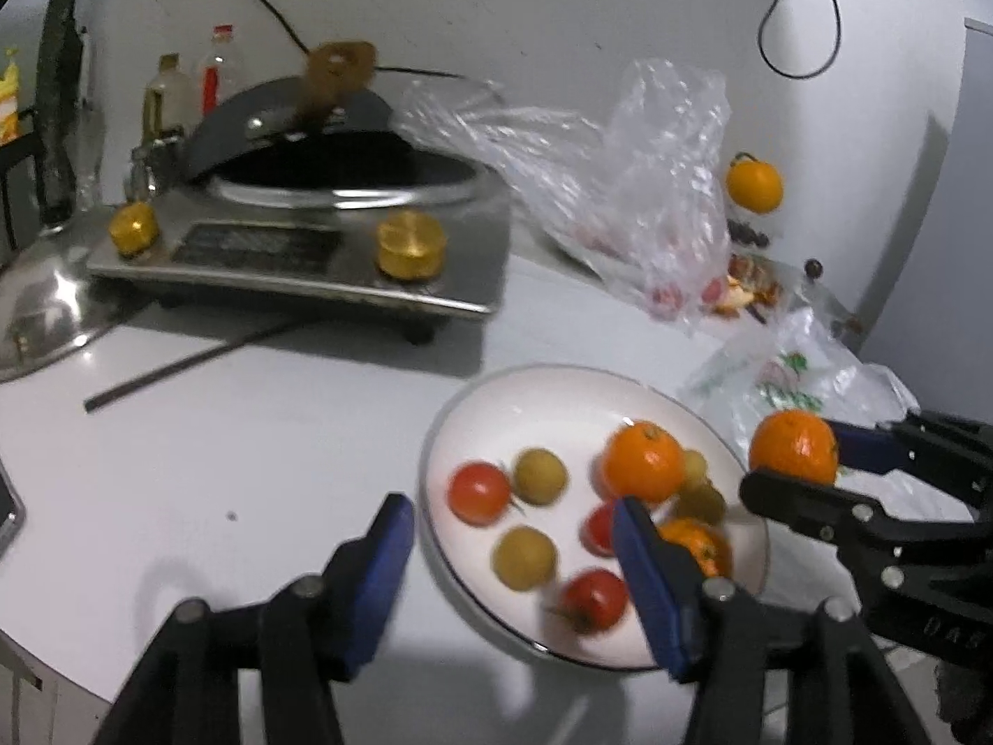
In the camera image, the orange seen at (792,442) is present on which side of the small red tomato seen at (478,496): left or right? right
Putting the orange seen at (792,442) into the spot the small red tomato seen at (478,496) currently occupies means moving it which way in the image, right or left? left
